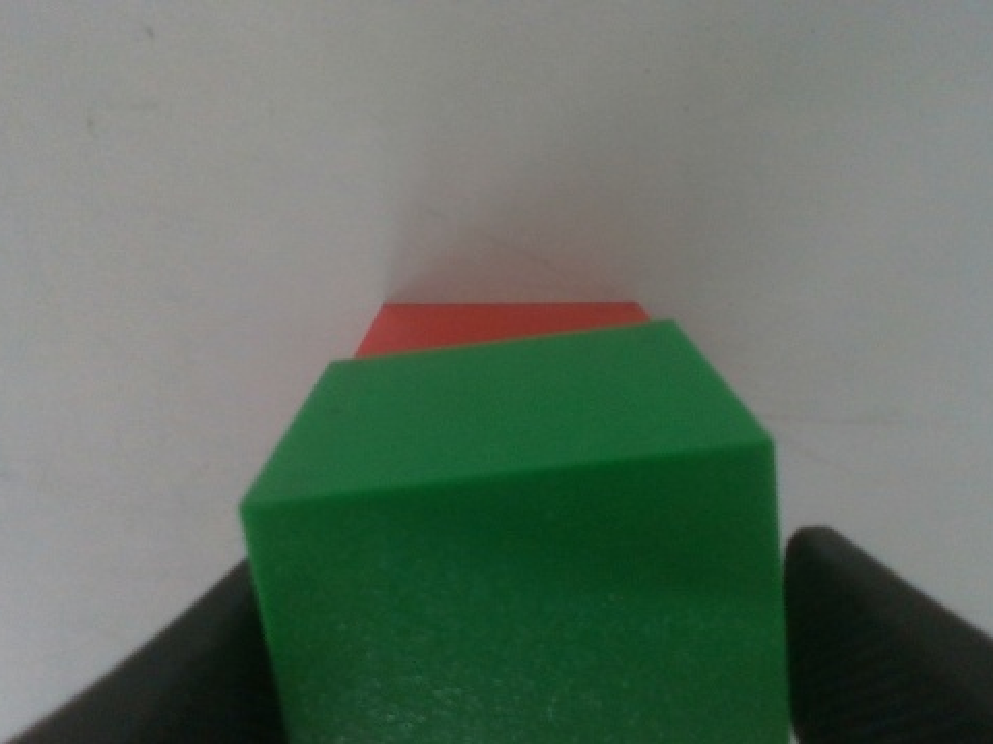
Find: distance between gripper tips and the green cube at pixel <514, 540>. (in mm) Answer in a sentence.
The distance from the fingertips to the green cube at pixel <514, 540> is 30 millimetres.
